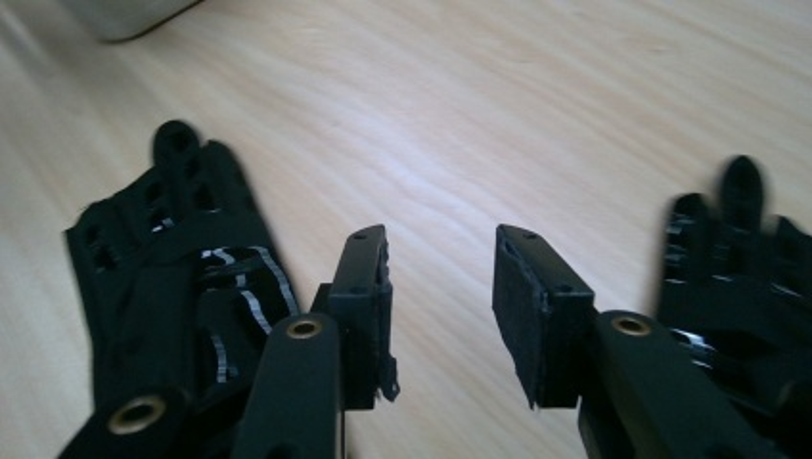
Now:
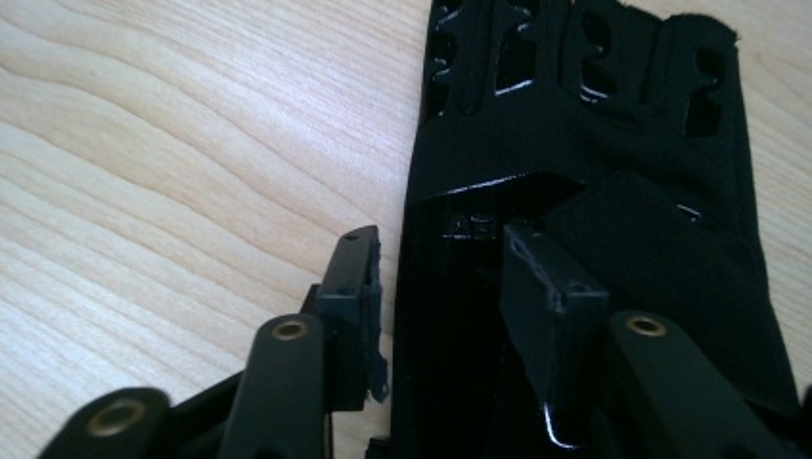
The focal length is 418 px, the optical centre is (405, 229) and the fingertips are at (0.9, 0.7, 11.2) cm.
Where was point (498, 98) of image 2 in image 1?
[720, 281]
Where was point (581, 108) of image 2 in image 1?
[781, 301]
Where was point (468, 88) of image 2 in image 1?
[696, 270]
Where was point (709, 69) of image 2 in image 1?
out of view
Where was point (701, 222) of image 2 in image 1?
out of view
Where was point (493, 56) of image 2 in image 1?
[714, 254]
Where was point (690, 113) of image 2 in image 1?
out of view
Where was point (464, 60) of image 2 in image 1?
[691, 250]
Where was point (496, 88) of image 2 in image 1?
[719, 275]
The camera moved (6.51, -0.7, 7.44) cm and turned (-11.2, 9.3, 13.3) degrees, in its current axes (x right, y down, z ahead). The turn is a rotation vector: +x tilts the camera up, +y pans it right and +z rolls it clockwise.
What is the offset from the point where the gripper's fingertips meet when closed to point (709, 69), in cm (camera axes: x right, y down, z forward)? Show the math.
Same point in image 1: out of view, so can't triangulate
Depth by eye ≈ 11.8 cm
Right of the camera = (x - centre x) × depth / focal length = (709 - 405) × 11.8 / 418 = 8.6 cm
Down from the camera = (y - centre y) × depth / focal length = (69 - 229) × 11.8 / 418 = -4.5 cm
From the fingertips = (right, down, depth) - fingertips = (8.6, -4.5, 11.8) - (0.9, 0.7, 11.2) = (7.7, -5.2, 0.6) cm
Between the fingers? no
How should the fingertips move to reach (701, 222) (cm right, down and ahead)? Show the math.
Same point in image 1: out of view, so can't triangulate
Depth by eye ≈ 10.2 cm
Right of the camera = (x - centre x) × depth / focal length = (701 - 405) × 10.2 / 418 = 7.2 cm
Down from the camera = (y - centre y) × depth / focal length = (222 - 229) × 10.2 / 418 = -0.2 cm
From the fingertips = (right, down, depth) - fingertips = (7.2, -0.2, 10.2) - (0.9, 0.7, 11.2) = (6.3, -0.9, -1.0) cm
Between the fingers? no
